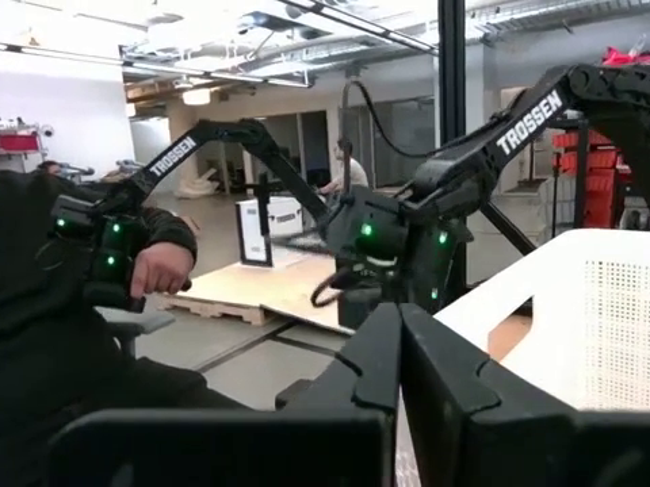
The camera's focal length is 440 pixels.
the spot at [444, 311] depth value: 21.2 cm
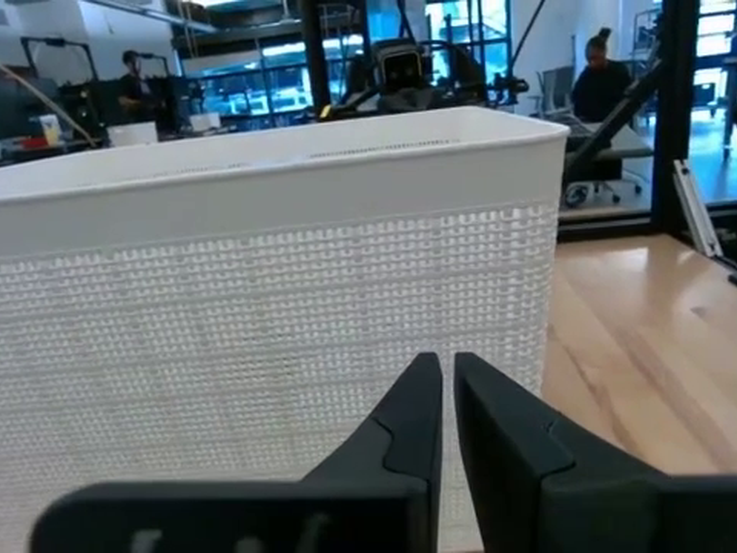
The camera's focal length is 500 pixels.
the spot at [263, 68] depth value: 449.3 cm
